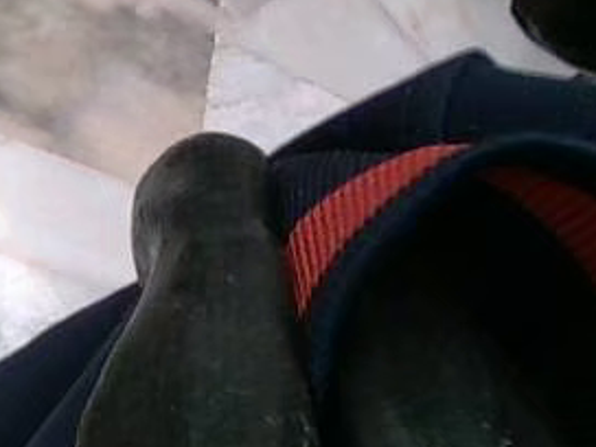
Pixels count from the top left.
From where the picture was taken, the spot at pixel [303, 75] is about 1.071 metres away.
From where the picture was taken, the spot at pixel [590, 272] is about 0.075 metres away.
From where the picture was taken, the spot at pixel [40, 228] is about 0.876 metres away.
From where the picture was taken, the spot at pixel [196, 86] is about 1.013 metres away.
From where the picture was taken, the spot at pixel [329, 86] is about 1.073 metres away.
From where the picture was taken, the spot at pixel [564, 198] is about 0.073 metres away.
